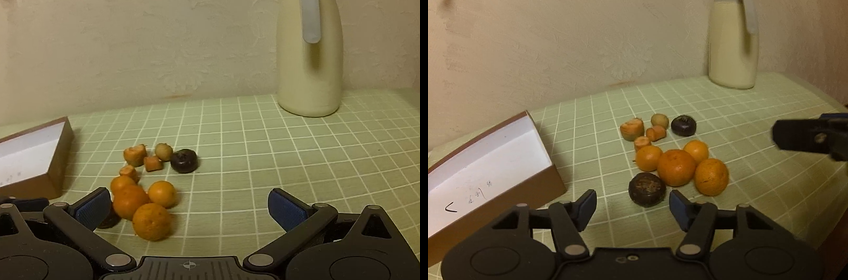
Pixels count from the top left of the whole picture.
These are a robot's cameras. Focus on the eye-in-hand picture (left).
- Could you tell me the width of the oranges at 152,221? (in cm) No need to be exact.
- roughly 4 centimetres
- How far away does the oranges at 152,221 sit from the point where this was shot? (in cm) No need to be exact.
- roughly 23 centimetres
